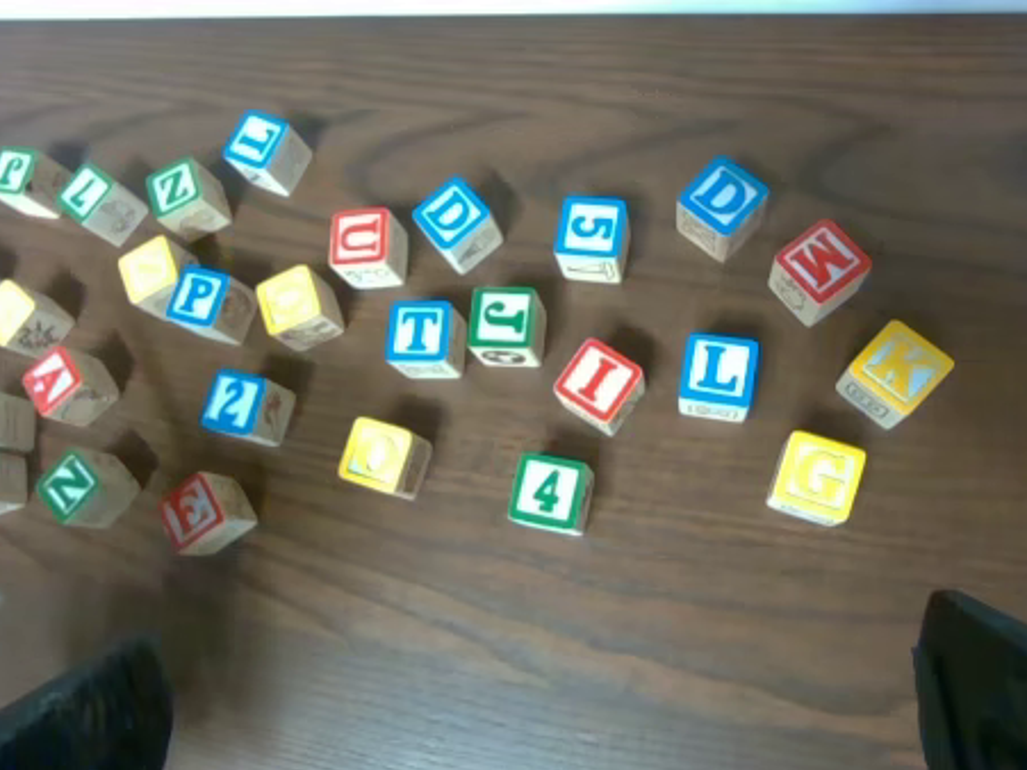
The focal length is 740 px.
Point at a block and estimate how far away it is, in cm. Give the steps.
Pixel: (902, 365)
Opposite edges: (864, 411), (923, 339)
Size in pixels = √((923 − 864)² + (411 − 339)²) = 93 px
Actual size ≈ 3.7 cm
Distance from the camera = focal length × actual size ÷ size in pixels = 740 × 3.7 ÷ 93 = 29.4 cm
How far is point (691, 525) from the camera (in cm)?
33.4
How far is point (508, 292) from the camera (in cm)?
34.6
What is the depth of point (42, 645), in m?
0.389
